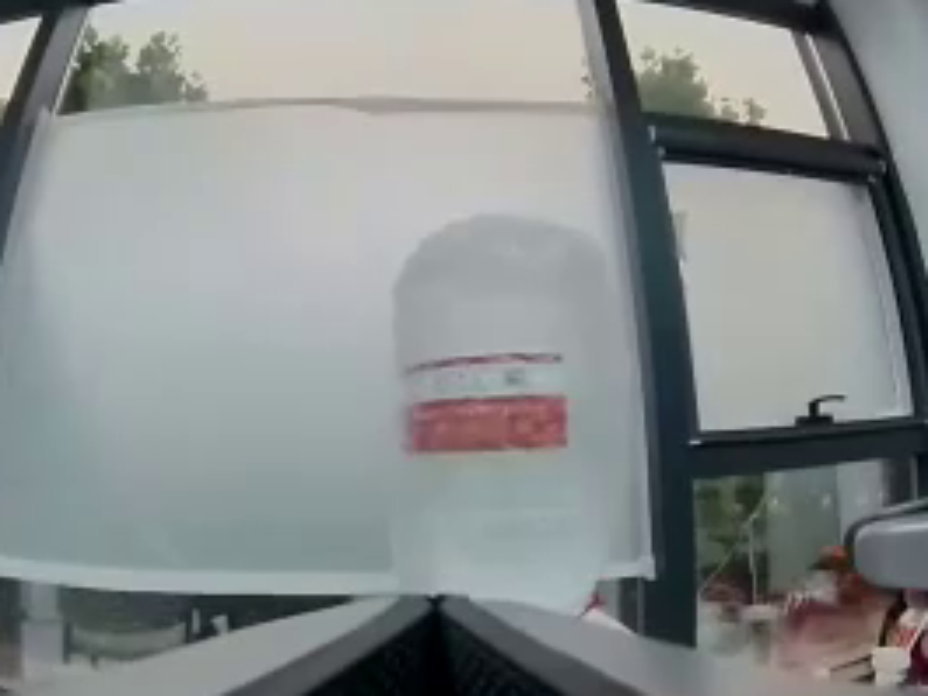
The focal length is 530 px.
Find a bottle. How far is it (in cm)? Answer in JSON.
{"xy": [509, 501], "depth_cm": 50.2}
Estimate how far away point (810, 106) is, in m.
1.419
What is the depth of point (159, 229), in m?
1.224
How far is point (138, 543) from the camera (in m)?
1.069
